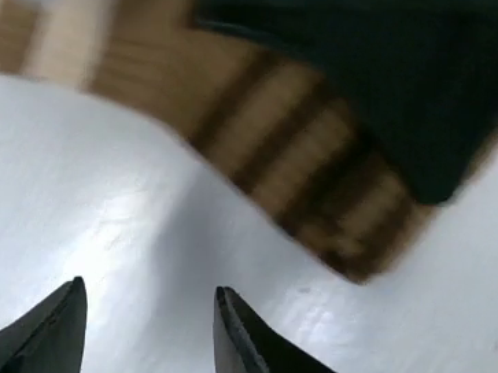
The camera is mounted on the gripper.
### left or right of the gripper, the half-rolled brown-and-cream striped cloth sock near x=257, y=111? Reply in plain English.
Hmm, right.

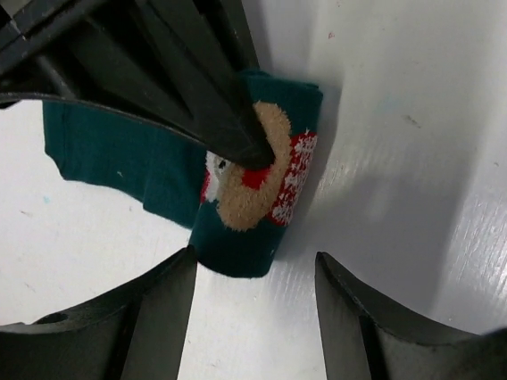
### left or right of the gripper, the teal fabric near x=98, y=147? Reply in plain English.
Hmm, left.

